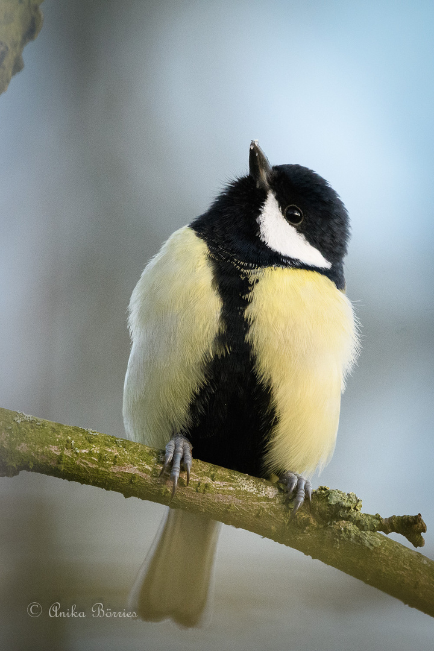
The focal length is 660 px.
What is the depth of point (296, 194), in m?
0.18
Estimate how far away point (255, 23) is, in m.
0.20
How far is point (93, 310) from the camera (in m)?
0.19
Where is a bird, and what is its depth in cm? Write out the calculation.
Location: (240, 358)
Endpoints: (172, 619), (289, 167)
Apparent size = √((289 − 172)² + (619 − 167)²) = 467 px
True size ≈ 12.0 cm
Depth = focal length × true size / apparent size = 660 × 12.0 / 467 = 17.0 cm
